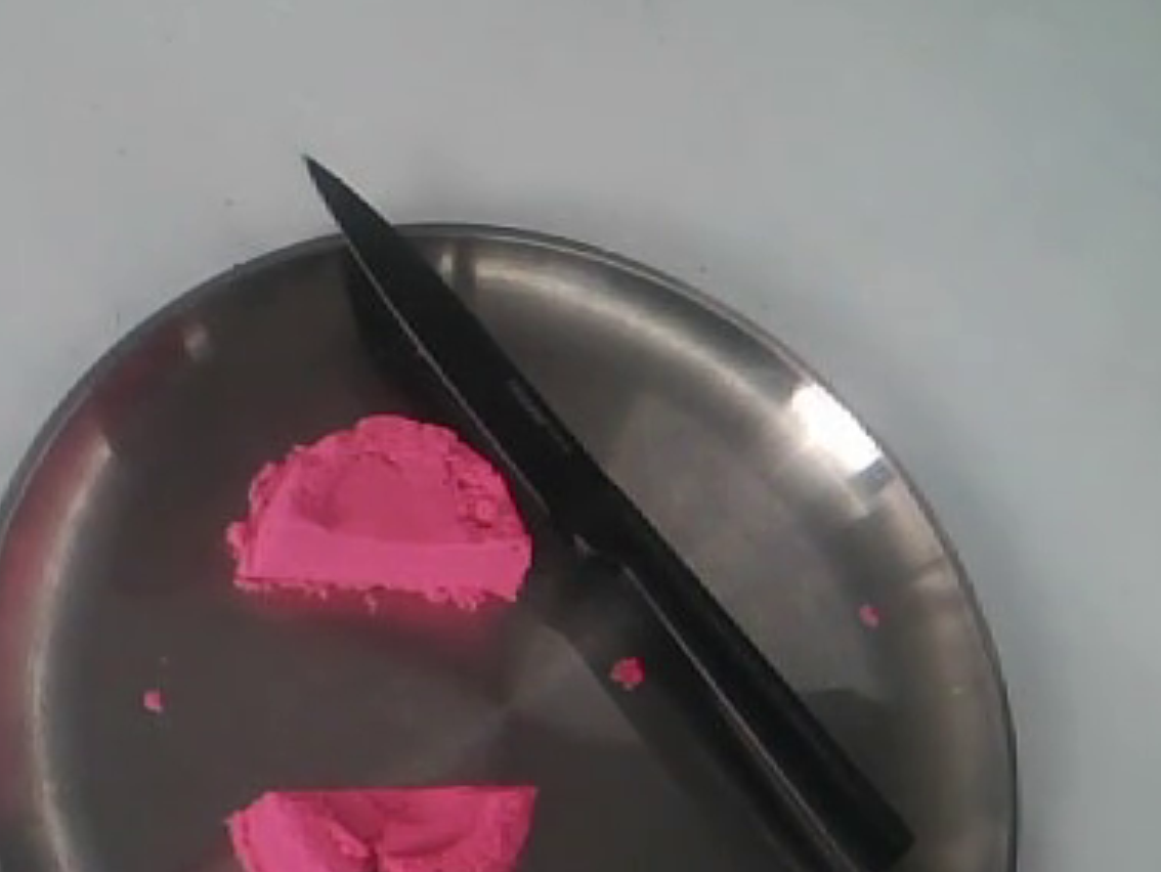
Could you tell me the width of the pink dough at pixel (388, 505)?
[a] 89mm [b] 43mm [c] 183mm
Answer: [b] 43mm
Along whichever side is longest, how long is the pink dough at pixel (388, 505)?
[a] 93mm [b] 66mm
Answer: [b] 66mm
In three-dimensional space, how far apart are the plate at pixel (142, 695) and the knife at pixel (800, 778)?
[a] 163mm [b] 80mm [c] 331mm
Answer: [a] 163mm
Depth reading at the knife at pixel (800, 778)?
[a] 377mm [b] 137mm [c] 228mm [d] 625mm
Answer: [a] 377mm
The pink dough at pixel (388, 505) — depth?
[a] 255mm [b] 362mm
Answer: [b] 362mm
What distance is the plate at pixel (142, 695) from the camera at?
[a] 779mm [b] 162mm [c] 74mm [d] 355mm
Answer: [d] 355mm
